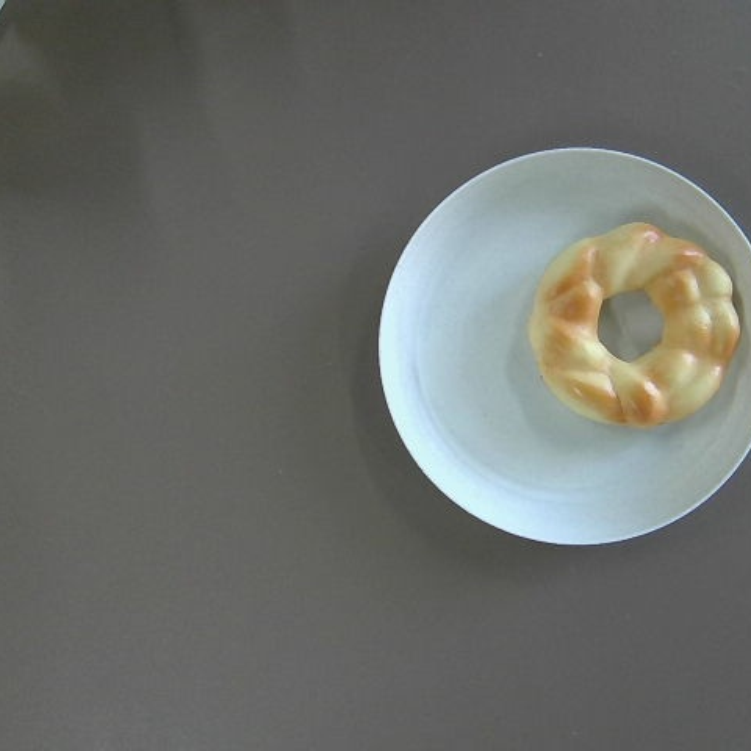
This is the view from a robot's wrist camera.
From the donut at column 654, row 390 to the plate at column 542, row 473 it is 72 mm.
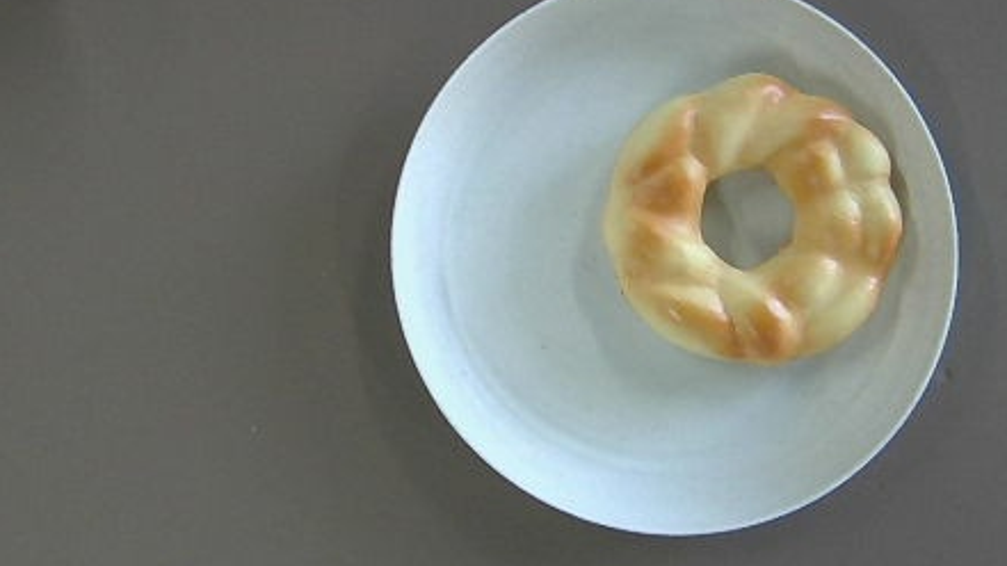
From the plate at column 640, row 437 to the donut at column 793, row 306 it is 73 mm.
